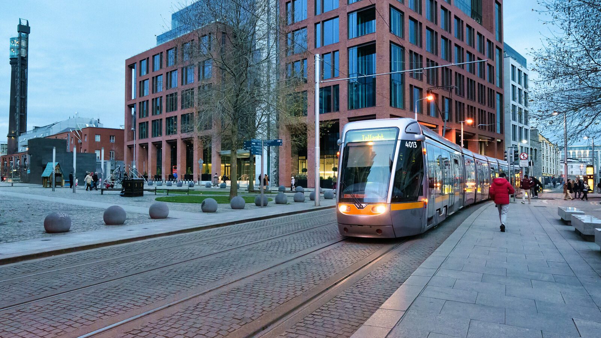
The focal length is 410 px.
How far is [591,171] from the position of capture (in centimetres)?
3938

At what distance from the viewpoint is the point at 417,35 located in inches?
1705

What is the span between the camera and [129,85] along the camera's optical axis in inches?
2842

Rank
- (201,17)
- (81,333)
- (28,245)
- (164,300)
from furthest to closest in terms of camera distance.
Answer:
(201,17) > (28,245) > (164,300) > (81,333)

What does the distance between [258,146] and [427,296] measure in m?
15.1

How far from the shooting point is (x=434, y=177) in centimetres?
1070

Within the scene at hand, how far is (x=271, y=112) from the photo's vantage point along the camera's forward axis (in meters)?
23.8

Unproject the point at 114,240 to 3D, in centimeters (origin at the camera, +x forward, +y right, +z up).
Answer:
(991, -451, -173)

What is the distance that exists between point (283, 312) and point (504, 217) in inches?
347

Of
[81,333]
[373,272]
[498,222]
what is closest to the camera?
[81,333]

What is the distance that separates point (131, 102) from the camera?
70.9 metres

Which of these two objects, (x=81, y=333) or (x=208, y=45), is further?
(x=208, y=45)

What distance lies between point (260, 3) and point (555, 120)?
48.6ft

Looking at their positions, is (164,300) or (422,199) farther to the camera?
(422,199)

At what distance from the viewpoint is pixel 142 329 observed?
4.27 meters

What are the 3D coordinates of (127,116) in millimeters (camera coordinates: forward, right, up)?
(72688, -30859, 9328)

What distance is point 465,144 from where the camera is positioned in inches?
2383

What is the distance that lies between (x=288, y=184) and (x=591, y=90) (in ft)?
119

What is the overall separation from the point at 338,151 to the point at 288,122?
14.4 metres

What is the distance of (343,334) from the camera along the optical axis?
4.14 m

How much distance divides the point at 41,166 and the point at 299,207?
46085 mm

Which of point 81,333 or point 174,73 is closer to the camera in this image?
point 81,333

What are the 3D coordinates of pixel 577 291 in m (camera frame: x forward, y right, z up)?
(5.48, 3.72, -1.64)
